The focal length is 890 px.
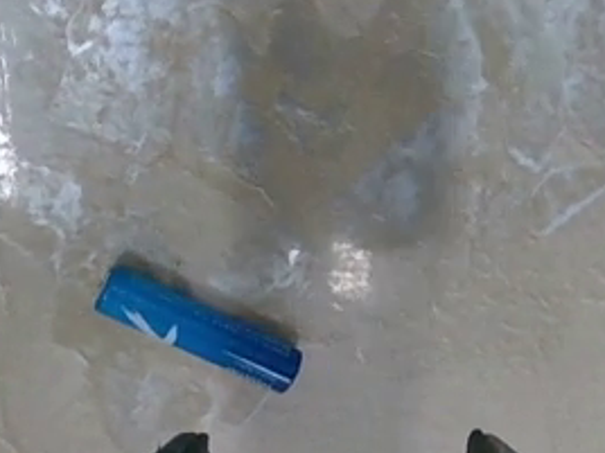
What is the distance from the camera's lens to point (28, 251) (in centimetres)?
17.8

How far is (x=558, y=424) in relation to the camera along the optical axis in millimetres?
202

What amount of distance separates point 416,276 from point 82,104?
74mm

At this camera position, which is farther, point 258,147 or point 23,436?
point 23,436

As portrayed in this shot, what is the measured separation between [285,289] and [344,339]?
17mm

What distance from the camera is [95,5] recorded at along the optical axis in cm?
16.2

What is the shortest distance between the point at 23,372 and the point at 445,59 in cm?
10.7

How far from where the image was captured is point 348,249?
0.598 ft

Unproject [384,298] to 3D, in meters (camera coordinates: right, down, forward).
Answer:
(0.017, 0.015, 0.187)

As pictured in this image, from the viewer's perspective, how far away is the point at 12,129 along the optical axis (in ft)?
0.555

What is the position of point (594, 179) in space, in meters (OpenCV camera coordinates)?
(0.059, -0.009, 0.179)

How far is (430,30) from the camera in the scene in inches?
6.56

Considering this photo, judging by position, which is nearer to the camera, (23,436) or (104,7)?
(104,7)

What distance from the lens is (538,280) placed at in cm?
18.7

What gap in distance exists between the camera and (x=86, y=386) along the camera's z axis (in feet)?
0.625

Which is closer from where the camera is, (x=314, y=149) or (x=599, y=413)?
(x=314, y=149)

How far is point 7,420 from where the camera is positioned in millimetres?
193

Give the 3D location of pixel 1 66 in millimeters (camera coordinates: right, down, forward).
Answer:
(-53, -28, 165)

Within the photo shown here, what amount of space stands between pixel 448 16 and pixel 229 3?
1.55 inches

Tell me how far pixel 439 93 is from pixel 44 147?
0.075m

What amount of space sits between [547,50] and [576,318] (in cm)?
5.9
